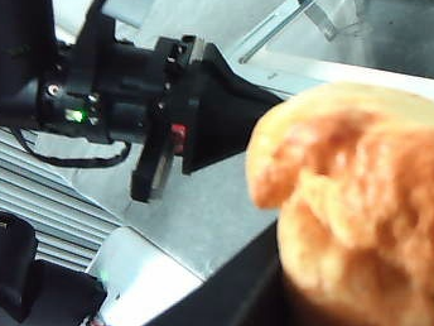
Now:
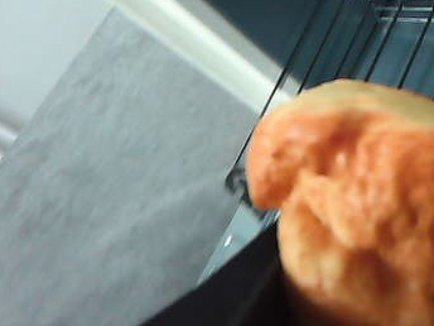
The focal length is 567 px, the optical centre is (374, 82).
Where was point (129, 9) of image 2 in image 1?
out of view
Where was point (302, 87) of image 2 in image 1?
out of view
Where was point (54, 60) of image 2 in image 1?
out of view
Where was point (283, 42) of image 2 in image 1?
out of view
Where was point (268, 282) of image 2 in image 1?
on the gripper
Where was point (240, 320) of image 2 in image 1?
on the gripper
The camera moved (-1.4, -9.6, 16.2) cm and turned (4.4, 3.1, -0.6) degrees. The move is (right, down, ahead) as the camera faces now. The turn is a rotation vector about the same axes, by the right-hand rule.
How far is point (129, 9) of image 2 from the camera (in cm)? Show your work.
Same point in image 1: out of view, so can't triangulate
Depth by eye ≈ 29.4 cm
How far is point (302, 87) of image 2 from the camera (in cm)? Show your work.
Same point in image 1: out of view, so can't triangulate
Depth by eye ≈ 35.0 cm
